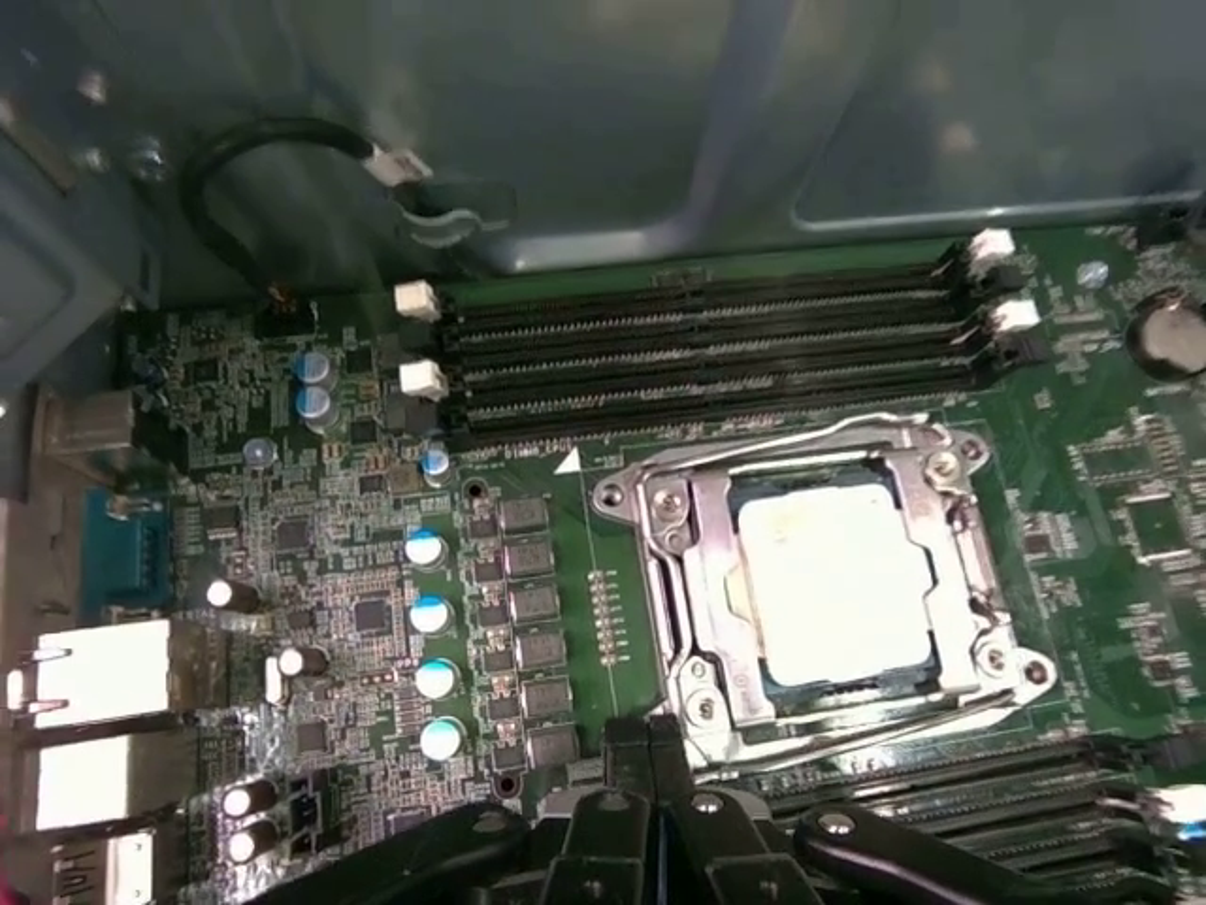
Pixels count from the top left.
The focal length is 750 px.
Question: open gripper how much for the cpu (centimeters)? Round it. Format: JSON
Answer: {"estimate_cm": 5}

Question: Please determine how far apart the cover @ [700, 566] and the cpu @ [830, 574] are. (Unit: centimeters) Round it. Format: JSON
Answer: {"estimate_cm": 3}

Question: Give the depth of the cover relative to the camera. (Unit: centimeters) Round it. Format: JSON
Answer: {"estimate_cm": 17}

